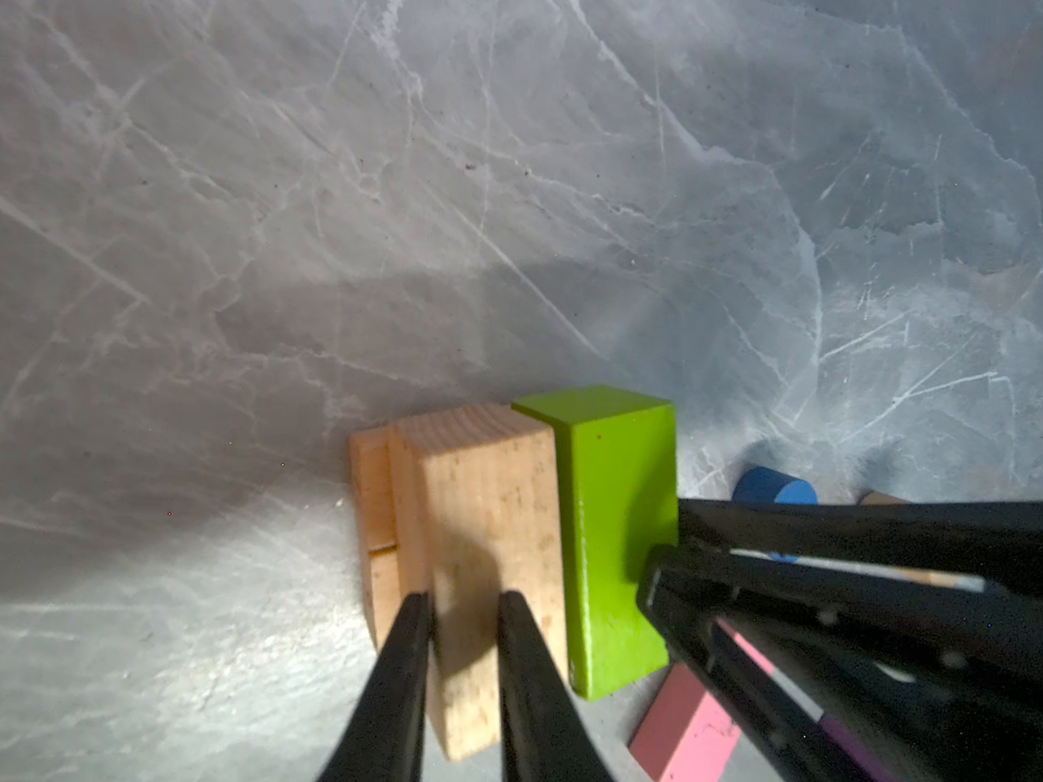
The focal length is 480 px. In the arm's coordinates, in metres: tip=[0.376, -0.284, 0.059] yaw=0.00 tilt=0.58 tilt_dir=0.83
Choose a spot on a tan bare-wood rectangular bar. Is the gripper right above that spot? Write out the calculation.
Tan bare-wood rectangular bar: at (487, 491)
Spot straight below the gripper: (460, 624)
Error right in the image ≈ 0.005 m
Error up in the image ≈ 0.024 m
Image right, in the arm's axes = (cos(yaw), sin(yaw)) = (cos(0.00), sin(0.00)) = (1.000, 0.000)
Image up, in the arm's axes = (-sin(yaw), cos(yaw)) = (0.000, 1.000)
Move = error right × image right + error up × image up = 0.005 × (1.000, 0.000) + 0.024 × (0.000, 1.000) = (0.005, 0.024) m
Goal = tip + move = (0.376, -0.284) + (0.005, 0.024) = (0.381, -0.260) m
Length of the move = √(0.005² + 0.024²) = 0.025 m
Lined up (within 0.02 m)? 0.025 ≥ 0.02, so no
